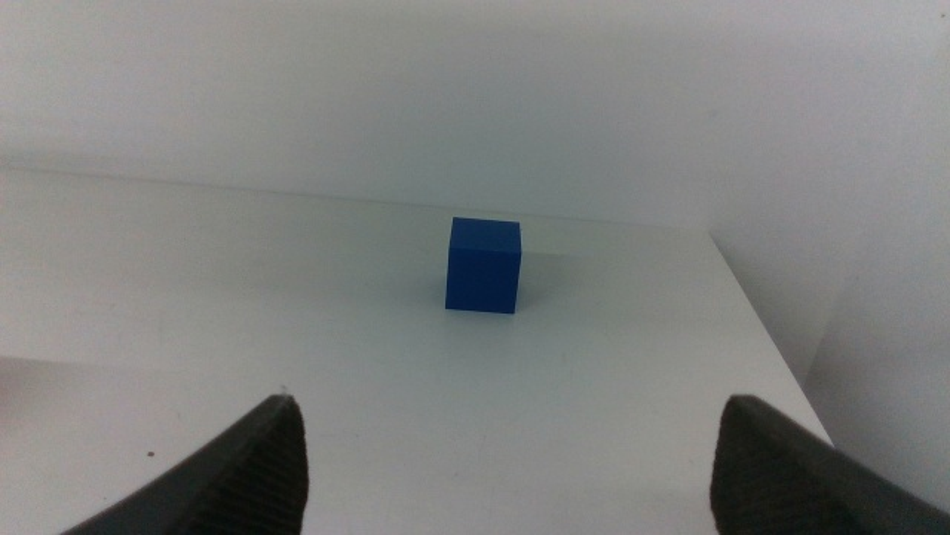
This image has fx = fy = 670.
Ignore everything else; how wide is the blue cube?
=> Roughly 2.0 in.
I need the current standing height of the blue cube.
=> Roughly 2.1 in.
